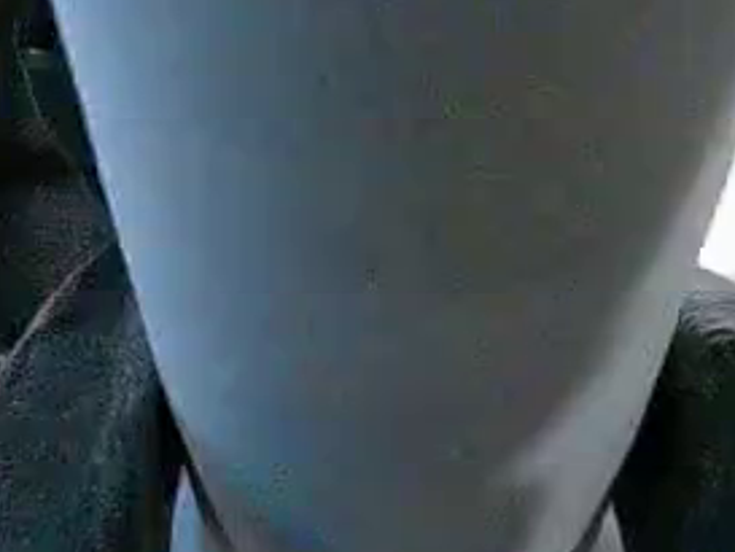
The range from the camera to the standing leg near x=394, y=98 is 2.1 inches.
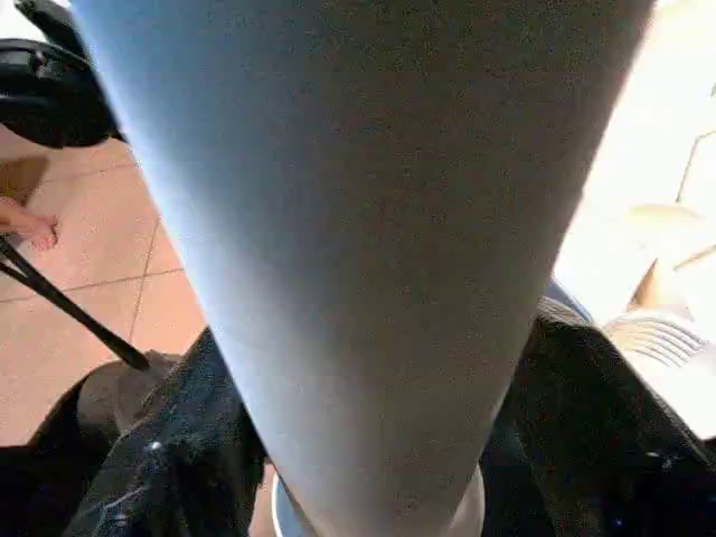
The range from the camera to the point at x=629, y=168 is 10.9 inches.
